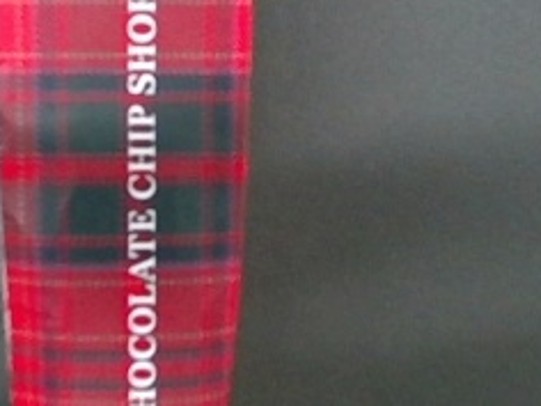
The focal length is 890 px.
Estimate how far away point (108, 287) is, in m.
0.136
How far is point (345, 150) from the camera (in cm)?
22.6
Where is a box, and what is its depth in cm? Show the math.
Position in the image: (122, 262)
Opposite edges: (1, 232), (244, 232)
Apparent size = 244 − 1 = 243 px
Actual size ≈ 3.8 cm
Depth = focal length × actual size ÷ apparent size = 890 × 3.8 ÷ 243 = 13.9 cm
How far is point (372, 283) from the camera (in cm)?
23.2
